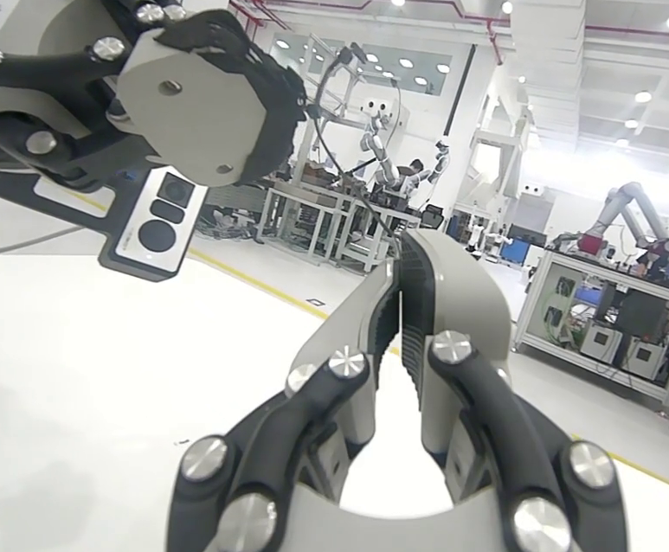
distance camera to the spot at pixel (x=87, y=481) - 0.3 m
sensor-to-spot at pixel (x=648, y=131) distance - 5.4 m
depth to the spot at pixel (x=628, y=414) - 2.4 m
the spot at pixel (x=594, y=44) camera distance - 4.7 m
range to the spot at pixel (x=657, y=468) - 1.9 m
